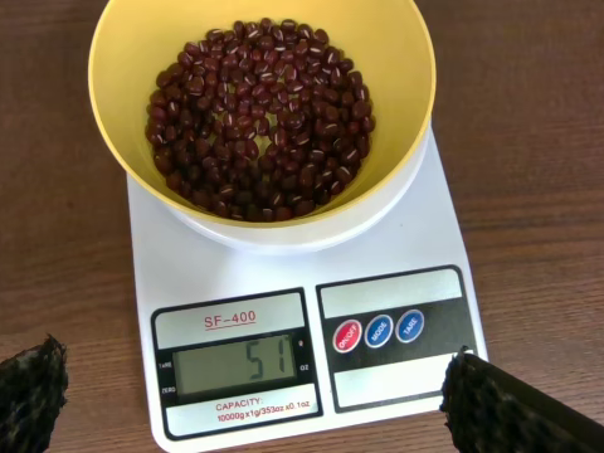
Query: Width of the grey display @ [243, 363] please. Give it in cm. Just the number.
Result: 1.7
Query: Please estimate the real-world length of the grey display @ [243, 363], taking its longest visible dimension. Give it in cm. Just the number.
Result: 5.1
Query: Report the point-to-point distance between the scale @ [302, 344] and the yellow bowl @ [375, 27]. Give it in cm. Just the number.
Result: 13.7
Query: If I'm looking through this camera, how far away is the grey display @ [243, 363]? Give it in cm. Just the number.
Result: 17.8
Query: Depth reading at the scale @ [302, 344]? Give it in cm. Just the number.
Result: 18.0
